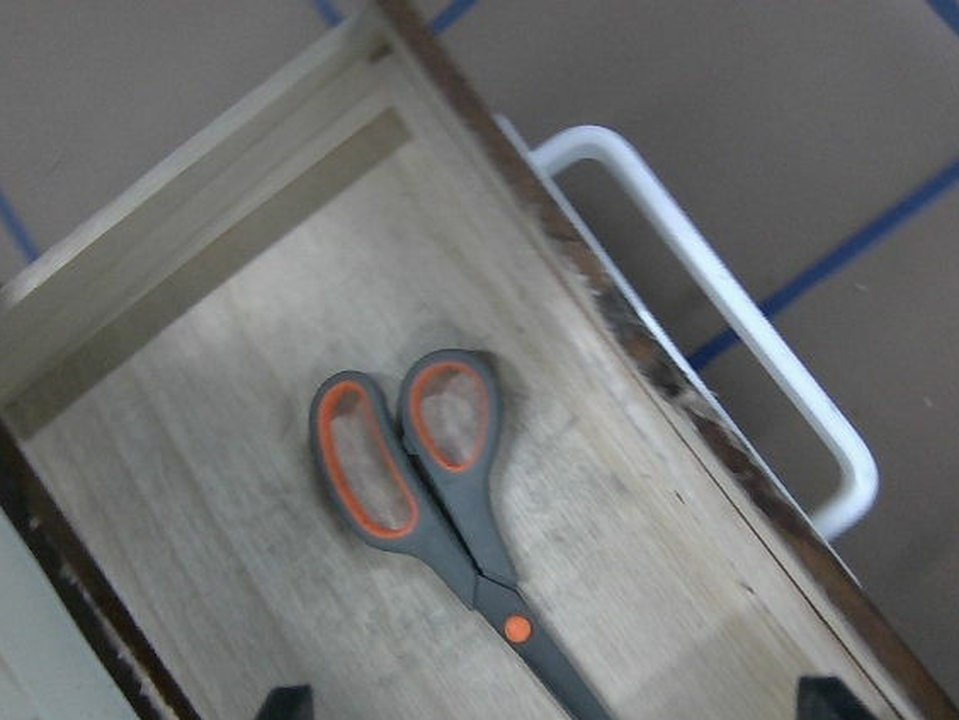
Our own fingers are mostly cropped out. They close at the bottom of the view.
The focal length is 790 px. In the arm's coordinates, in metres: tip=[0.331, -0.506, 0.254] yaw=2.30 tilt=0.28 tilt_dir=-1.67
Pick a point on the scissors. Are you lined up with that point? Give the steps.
Scissors: at (414, 497)
Where the gripper would land: (600, 601)
Offset right in the picture ≈ -0.067 m
Offset up in the picture ≈ 0.040 m
Picture right, in the arm's axes = (cos(yaw), sin(yaw)) = (cos(2.30), sin(2.30)) = (-0.666, 0.746)
Picture up, in the arm's axes = (-sin(yaw), cos(yaw)) = (-0.746, -0.666)
Move = offset right × picture right + offset up × picture up = -0.067 × (-0.666, 0.746) + 0.040 × (-0.746, -0.666) = (0.015, -0.077) m
Target = tip + move = (0.331, -0.506) + (0.015, -0.077) = (0.346, -0.583) m
Length of the move = √(0.015² + (-0.077)²) = 0.078 m
Lined up (within 0.02 m)? 0.078 ≥ 0.02, so no
